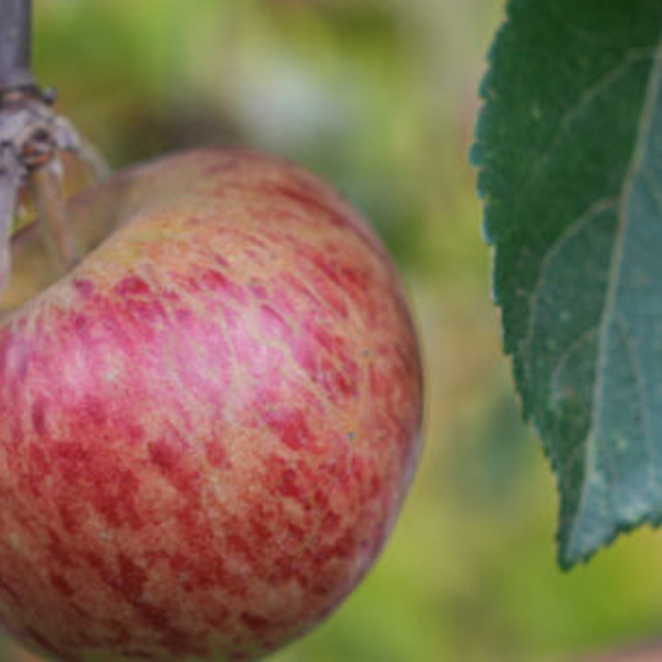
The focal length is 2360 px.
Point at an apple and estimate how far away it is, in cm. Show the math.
Pixel: (171, 422)
Opposite edges: (3, 626), (353, 215)
Apparent size = √((353 - 3)² + (626 - 215)²) = 540 px
Physical size ≈ 6.8 cm
Depth = focal length × physical size / apparent size = 2360 × 6.8 / 540 = 29.7 cm
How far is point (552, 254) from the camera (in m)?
0.302
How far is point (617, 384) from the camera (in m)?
0.304
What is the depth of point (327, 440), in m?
0.297
